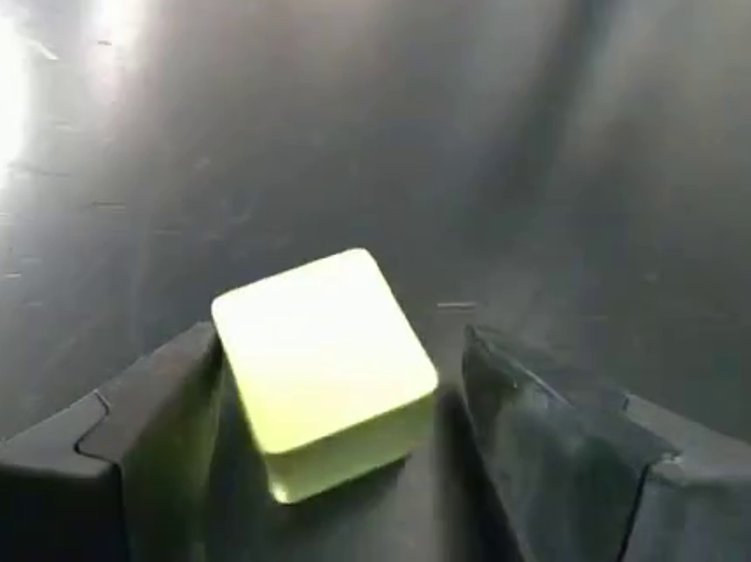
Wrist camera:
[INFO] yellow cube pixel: <325, 369>
